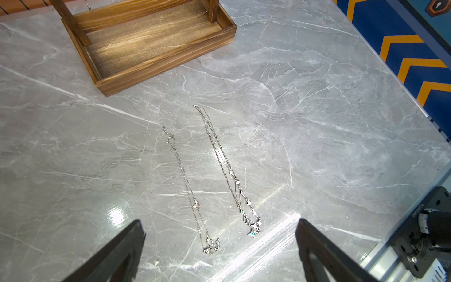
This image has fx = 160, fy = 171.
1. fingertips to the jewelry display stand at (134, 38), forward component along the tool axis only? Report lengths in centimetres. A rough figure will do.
33 cm
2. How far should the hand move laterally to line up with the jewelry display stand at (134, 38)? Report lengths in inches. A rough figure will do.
7 in to the left
